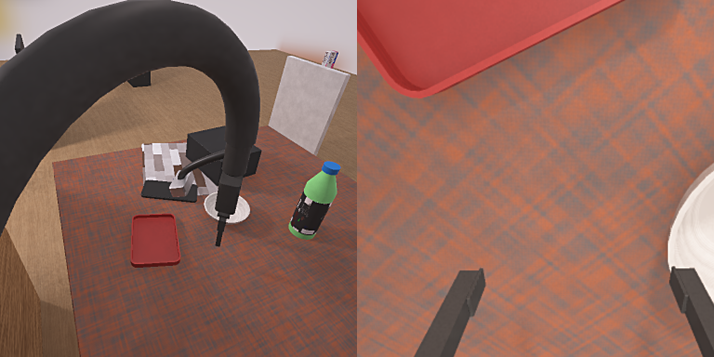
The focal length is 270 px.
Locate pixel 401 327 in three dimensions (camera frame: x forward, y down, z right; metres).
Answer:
(0.218, 0.104, -0.092)

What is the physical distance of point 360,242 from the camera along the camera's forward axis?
0.185 m

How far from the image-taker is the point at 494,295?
0.635ft

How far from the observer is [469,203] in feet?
0.532

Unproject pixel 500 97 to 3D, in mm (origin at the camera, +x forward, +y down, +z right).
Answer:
(132, -40, -16)

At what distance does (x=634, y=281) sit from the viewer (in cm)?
17.3

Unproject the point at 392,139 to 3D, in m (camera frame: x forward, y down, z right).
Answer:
(0.150, -0.021, -0.071)

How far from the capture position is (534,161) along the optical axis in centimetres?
14.5

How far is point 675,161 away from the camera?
0.435 feet

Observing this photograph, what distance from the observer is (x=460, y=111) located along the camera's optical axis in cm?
13.8

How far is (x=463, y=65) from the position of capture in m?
0.125

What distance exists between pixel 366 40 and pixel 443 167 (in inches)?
2.52

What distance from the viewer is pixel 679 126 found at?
12.4 cm
